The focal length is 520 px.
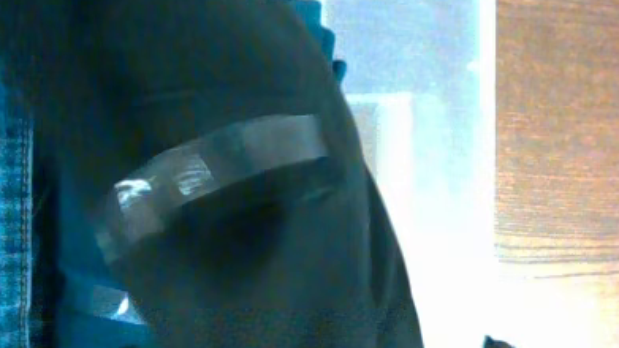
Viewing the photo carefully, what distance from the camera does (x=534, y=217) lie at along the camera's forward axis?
1.128 ft

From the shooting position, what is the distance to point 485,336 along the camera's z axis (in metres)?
0.336

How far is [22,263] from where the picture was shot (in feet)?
0.625

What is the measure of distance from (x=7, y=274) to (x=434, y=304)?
24.1 cm

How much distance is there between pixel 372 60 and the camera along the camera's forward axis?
30.8cm

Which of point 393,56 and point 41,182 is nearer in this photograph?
point 41,182

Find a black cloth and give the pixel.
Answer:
(235,283)

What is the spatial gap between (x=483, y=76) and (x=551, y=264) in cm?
13.5

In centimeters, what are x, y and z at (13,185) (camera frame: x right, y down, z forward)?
(-10.9, 0.4, 18.5)

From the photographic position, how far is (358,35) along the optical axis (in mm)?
304

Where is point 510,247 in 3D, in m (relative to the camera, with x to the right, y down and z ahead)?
(0.131, 0.048, 0.339)

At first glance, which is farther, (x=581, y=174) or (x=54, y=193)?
(x=581, y=174)

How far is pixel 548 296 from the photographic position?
1.146 feet

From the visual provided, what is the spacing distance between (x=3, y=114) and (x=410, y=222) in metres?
0.226

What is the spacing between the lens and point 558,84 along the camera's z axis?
345 millimetres

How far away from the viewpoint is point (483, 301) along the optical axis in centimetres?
33.5

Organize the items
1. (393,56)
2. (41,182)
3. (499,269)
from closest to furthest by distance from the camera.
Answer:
(41,182)
(393,56)
(499,269)

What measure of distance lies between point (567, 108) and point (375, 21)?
14.7 cm
